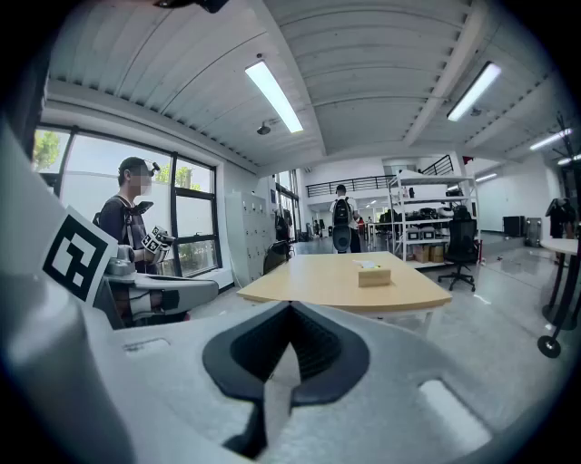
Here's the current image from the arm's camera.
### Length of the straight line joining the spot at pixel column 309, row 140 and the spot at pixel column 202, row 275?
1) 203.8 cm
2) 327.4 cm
2)

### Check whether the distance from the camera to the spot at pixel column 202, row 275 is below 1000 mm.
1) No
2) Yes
1)

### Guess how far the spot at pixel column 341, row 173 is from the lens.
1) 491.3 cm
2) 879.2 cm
1)

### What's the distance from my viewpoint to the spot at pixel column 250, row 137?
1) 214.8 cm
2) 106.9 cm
1)

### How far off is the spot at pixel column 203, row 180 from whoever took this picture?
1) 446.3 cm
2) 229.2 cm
2)

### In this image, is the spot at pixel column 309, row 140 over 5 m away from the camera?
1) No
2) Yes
1)

